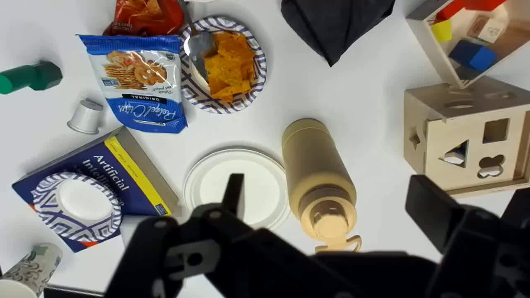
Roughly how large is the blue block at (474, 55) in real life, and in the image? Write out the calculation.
Actual span ≈ 6.3 cm
Opposite edges: (453, 48), (493, 62)
Apparent span = √((493 − 453)² + (62 − 48)²) = 42 px
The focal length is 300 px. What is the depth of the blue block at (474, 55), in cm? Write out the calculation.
Distance = focal length × actual span / apparent span = 300 × 6.3 / 42 = 45.0 cm
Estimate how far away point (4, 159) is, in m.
0.598
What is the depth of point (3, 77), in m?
0.426
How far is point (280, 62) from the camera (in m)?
0.516
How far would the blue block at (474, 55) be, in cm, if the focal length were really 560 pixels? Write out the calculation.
Distance = focal length × actual span / apparent span = 560 × 6.3 / 42 = 84.0 cm
